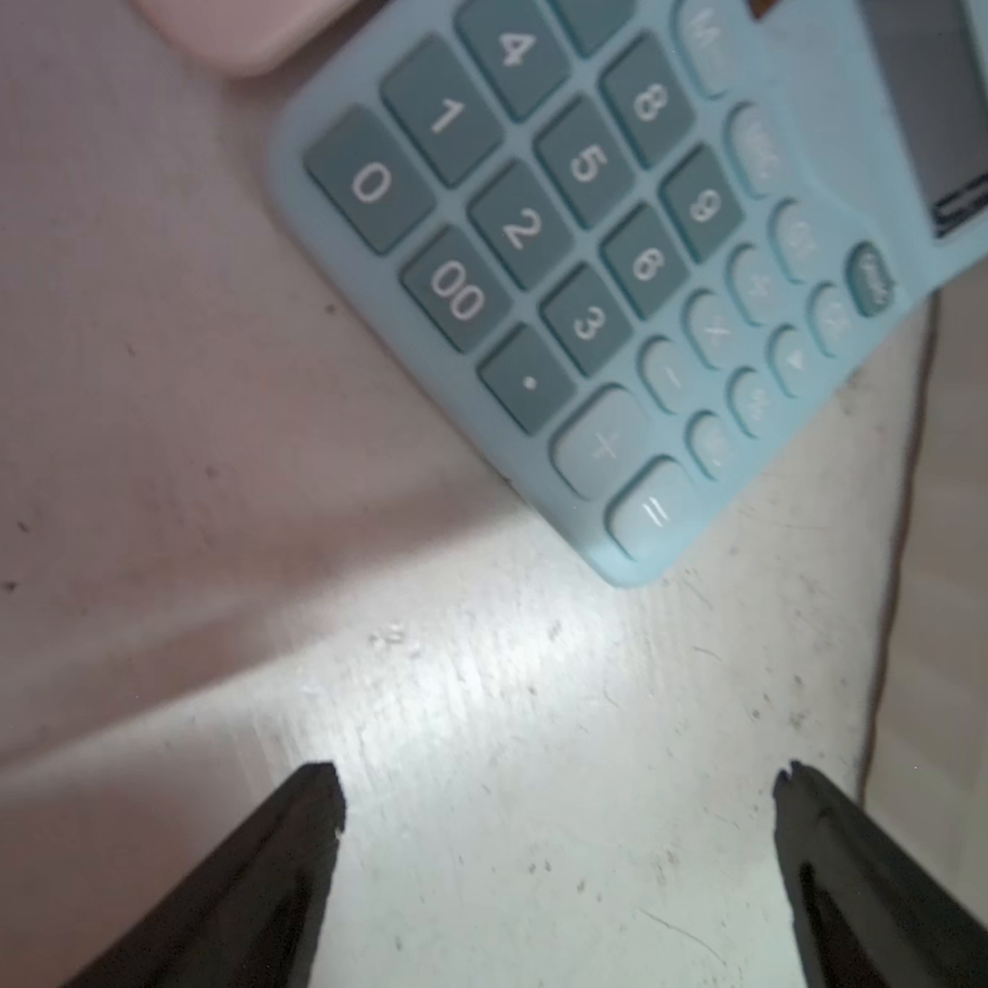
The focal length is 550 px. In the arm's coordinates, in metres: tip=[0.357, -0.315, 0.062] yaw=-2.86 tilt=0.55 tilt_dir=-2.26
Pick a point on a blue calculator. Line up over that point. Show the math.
Blue calculator: pixel (629, 207)
Where the gripper would land: (465, 675)
Error right in the image ≈ 0.030 m
Error up in the image ≈ 0.100 m
Image right, in the arm's axes = (cos(yaw), sin(yaw)) = (cos(-2.86), sin(-2.86)) = (-0.961, -0.278)
Image up, in the arm's axes = (-sin(yaw), cos(yaw)) = (0.278, -0.961)
Move = error right × image right + error up × image up = 0.030 × (-0.961, -0.278) + 0.100 × (0.278, -0.961) = (-0.001, -0.104) m
Target = tip + move = (0.357, -0.315) + (-0.001, -0.104) = (0.356, -0.419) m
Length of the move = √((-0.001)² + (-0.104)²) = 0.104 m
Lined up before the move (within 0.02 m)? 0.104 ≥ 0.02, so no
